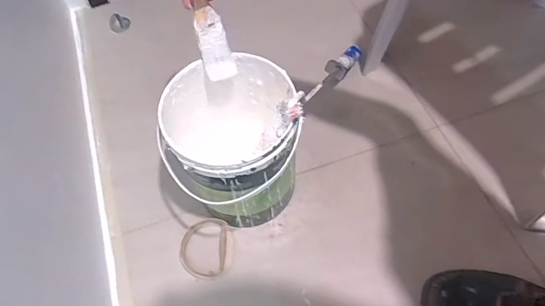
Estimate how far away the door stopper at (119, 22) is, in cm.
86.5
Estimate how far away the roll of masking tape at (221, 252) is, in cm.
60.5
